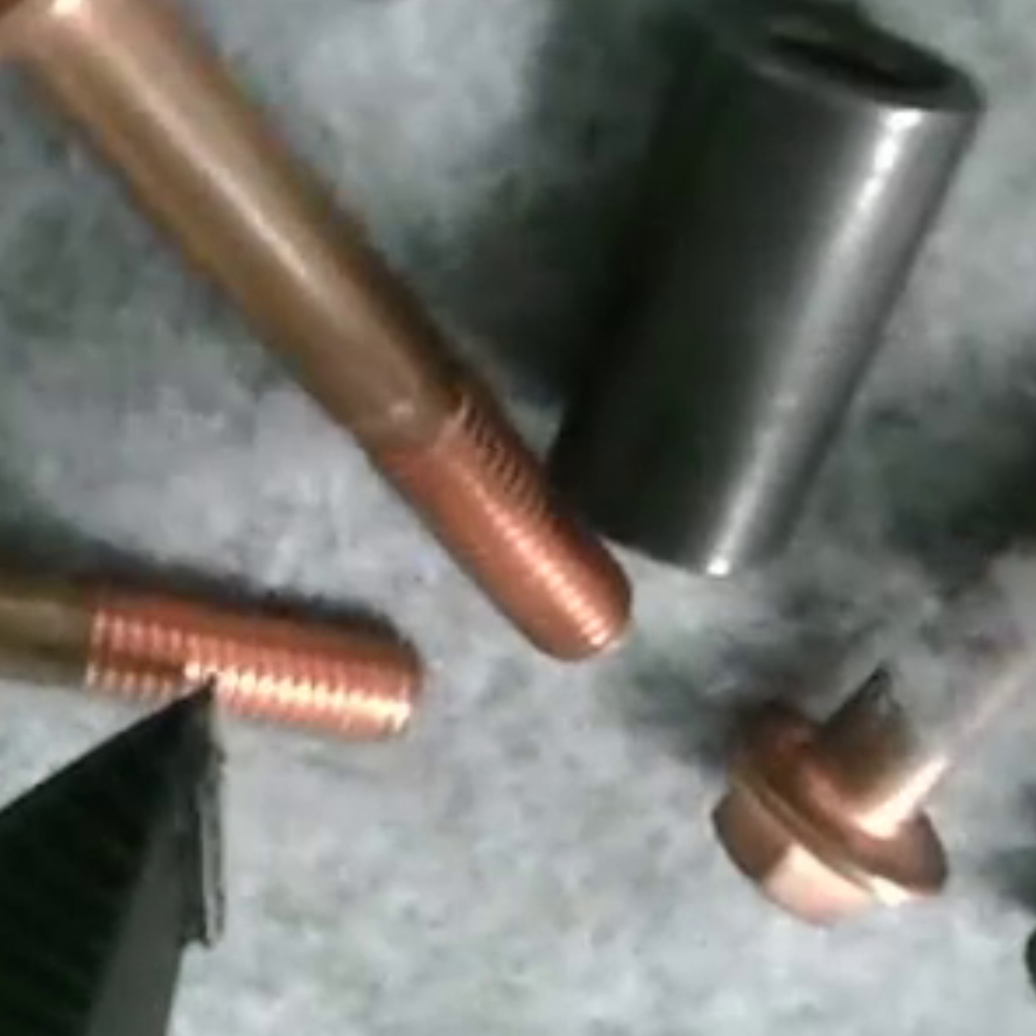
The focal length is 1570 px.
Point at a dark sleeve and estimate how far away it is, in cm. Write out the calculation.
Position in the image: (761, 288)
Edge pixels: (630, 549), (860, 26)
Span in the image = √((860 − 630)² + (549 − 26)²) = 571 px
Real span ≈ 3.6 cm
Depth = focal length × real span ÷ span in the image = 1570 × 3.6 ÷ 571 = 9.9 cm
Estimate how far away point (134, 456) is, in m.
0.120
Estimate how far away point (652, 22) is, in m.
0.099
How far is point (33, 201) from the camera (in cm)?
10.9
